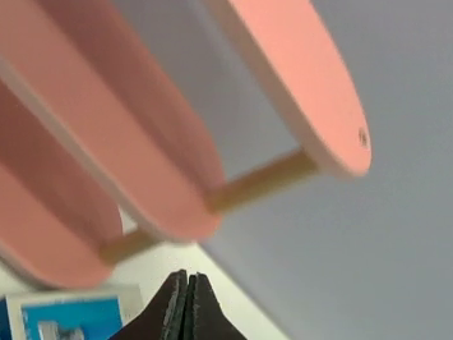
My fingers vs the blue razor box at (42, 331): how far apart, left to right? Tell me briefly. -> Roughly 0.162 m to the left.
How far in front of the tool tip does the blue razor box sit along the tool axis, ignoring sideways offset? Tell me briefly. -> The blue razor box: 0.147 m.
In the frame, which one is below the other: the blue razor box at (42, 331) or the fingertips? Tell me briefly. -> The blue razor box at (42, 331) appears below the fingertips in the frame.
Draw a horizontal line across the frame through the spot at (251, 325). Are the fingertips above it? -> Yes.
